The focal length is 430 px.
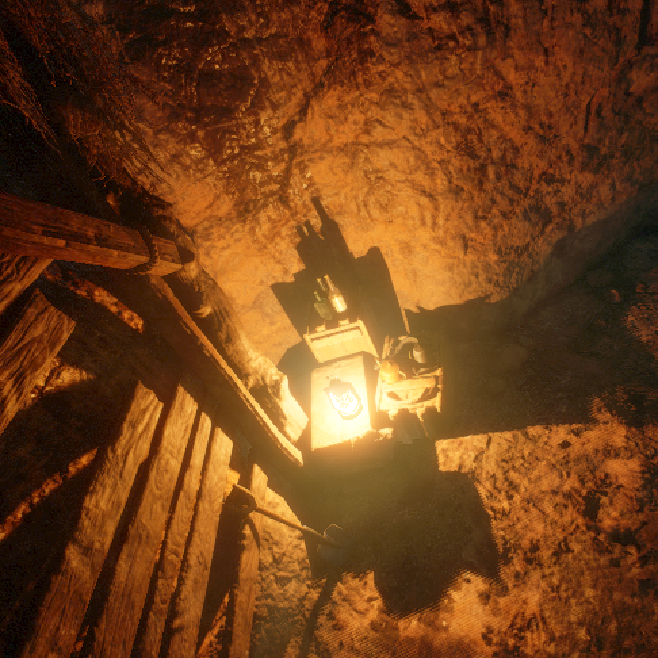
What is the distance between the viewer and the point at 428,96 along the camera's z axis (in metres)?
3.75

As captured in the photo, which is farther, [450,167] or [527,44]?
[450,167]

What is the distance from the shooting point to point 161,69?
3.88 m

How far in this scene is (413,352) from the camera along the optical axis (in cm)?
419

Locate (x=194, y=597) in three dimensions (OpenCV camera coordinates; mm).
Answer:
(-764, 1536, 2417)

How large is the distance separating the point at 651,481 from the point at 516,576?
124 cm

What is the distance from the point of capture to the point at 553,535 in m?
3.17

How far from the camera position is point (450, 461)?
3.91 meters

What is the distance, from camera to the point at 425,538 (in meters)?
3.45

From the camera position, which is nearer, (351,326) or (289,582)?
(289,582)

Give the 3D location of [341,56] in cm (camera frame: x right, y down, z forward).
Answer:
(11, -220, 365)

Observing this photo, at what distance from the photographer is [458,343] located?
4.85 m

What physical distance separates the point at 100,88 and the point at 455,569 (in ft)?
12.9

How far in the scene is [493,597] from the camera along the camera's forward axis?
9.60ft

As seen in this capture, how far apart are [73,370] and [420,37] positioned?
3434 mm

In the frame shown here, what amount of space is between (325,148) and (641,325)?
363 cm

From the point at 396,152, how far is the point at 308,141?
858mm

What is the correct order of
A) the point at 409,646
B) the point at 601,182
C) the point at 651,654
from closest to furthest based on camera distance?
the point at 651,654 < the point at 409,646 < the point at 601,182

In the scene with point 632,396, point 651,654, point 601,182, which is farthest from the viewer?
point 601,182

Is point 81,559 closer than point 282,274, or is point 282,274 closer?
point 81,559

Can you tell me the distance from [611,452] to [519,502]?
2.74ft

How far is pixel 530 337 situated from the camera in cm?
465

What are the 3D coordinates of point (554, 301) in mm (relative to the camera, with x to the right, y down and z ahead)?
(2639, -312, 4971)
